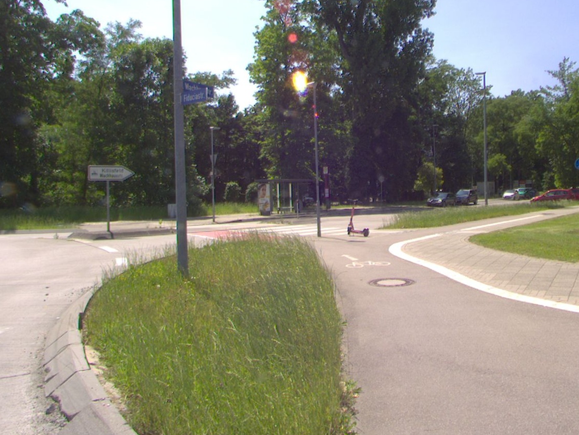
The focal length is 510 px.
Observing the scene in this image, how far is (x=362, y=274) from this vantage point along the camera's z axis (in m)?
8.95

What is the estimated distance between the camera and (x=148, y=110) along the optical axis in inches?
1379

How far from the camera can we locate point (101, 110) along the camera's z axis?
38.7m

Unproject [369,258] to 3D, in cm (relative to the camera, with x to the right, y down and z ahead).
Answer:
(177, 85, 1108)

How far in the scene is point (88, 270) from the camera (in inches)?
409

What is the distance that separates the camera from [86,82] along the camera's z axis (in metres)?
40.7

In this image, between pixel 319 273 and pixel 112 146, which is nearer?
pixel 319 273

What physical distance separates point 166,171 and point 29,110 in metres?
9.84

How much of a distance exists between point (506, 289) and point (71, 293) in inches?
251

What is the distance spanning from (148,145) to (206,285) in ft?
94.9

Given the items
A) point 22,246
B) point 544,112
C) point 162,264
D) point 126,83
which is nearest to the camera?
point 162,264

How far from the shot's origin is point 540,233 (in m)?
14.4

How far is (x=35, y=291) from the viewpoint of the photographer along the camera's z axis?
8112 millimetres

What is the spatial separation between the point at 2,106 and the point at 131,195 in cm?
1270

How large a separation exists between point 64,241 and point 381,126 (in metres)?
44.7

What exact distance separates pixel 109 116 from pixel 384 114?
2457 cm

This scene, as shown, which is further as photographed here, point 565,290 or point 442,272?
point 442,272

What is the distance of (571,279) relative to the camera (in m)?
7.39

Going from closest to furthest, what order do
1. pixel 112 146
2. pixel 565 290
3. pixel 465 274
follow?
pixel 565 290 → pixel 465 274 → pixel 112 146

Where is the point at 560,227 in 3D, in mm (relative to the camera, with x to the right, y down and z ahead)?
(9429, 329, 16866)

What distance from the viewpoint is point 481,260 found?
980 cm

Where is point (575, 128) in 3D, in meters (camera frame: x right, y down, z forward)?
(27.94, -8.34, 47.00)

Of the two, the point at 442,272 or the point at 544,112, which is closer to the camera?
the point at 442,272
